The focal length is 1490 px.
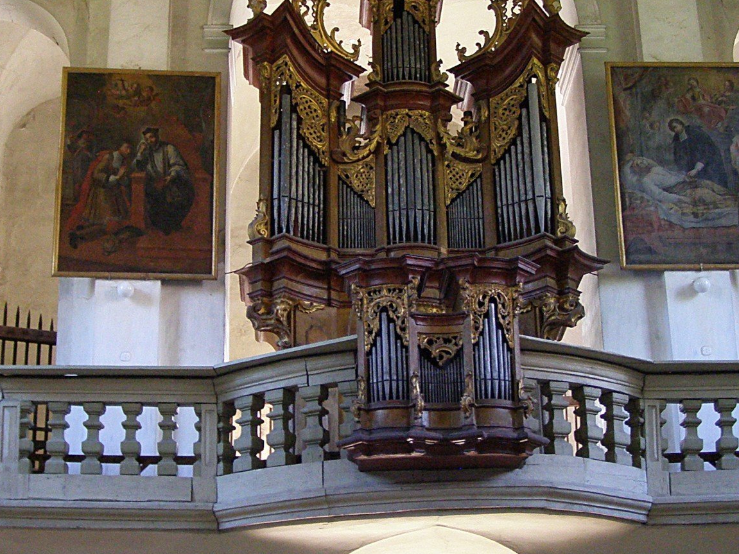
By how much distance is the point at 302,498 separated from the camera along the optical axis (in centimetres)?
843

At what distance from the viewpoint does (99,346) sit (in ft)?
35.1

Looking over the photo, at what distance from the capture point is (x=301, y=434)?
28.2 feet

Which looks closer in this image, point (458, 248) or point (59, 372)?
point (59, 372)

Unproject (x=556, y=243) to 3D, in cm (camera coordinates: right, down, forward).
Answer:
(127, -23, 1018)

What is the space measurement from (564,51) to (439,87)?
3.53ft

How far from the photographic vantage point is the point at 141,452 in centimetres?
930

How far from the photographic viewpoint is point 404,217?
1048cm

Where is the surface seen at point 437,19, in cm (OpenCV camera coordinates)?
(52, -198, 1148)

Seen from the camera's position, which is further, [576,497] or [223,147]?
[223,147]

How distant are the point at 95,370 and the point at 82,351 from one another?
183cm

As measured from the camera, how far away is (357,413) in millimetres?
8123

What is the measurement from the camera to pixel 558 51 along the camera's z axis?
1108 cm

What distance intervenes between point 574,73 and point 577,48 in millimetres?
198

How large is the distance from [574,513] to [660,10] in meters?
4.90

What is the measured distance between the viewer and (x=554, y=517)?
8.67 m

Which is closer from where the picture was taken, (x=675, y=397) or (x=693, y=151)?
(x=675, y=397)

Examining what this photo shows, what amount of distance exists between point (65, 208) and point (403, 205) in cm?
247

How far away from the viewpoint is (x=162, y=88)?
11.2 meters

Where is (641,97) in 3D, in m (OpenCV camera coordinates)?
(2.05, -1.35, 11.31)

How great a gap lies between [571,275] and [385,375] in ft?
8.36
